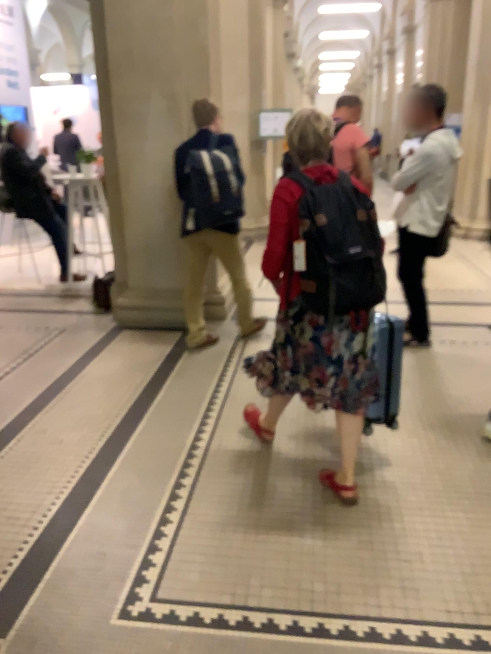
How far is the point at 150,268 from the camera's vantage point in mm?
4484

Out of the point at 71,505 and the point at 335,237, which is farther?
the point at 71,505

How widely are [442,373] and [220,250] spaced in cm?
169

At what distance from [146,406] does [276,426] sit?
80 centimetres

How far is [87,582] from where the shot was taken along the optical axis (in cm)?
192

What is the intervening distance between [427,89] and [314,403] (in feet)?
7.84

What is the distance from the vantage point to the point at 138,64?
401 cm

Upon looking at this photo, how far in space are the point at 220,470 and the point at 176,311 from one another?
2106mm

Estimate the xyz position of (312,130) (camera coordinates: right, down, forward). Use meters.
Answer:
(0.25, -0.74, 2.11)

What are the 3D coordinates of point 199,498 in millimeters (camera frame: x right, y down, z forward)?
(-202, 742, 2371)

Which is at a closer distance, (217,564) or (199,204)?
(217,564)

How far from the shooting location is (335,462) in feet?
8.52

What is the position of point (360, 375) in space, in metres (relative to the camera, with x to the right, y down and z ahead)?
(0.47, 0.21, 2.26)

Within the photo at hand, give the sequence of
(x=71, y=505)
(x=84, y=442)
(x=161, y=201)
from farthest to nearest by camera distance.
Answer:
(x=161, y=201) → (x=84, y=442) → (x=71, y=505)

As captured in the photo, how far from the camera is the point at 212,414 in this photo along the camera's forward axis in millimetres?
3092

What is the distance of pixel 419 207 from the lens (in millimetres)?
3658

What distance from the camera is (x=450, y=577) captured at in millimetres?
1934

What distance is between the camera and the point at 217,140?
142 inches

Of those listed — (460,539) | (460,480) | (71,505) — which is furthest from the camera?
(460,480)

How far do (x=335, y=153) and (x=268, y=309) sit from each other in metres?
1.47

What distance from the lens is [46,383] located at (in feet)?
11.5

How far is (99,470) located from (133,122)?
270 cm

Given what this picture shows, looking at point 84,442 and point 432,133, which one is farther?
point 432,133
